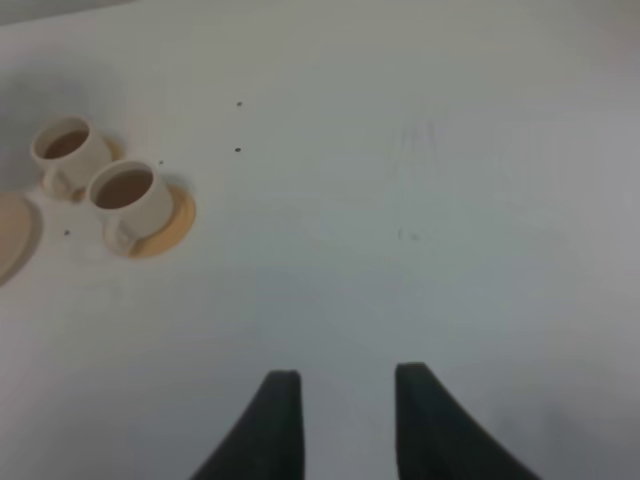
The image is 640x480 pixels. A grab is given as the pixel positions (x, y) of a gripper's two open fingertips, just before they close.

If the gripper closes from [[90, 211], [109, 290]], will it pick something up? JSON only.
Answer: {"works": false, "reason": "slips"}

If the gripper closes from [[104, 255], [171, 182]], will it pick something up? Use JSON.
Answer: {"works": true}

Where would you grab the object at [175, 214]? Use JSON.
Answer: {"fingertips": [[91, 236], [183, 187]]}

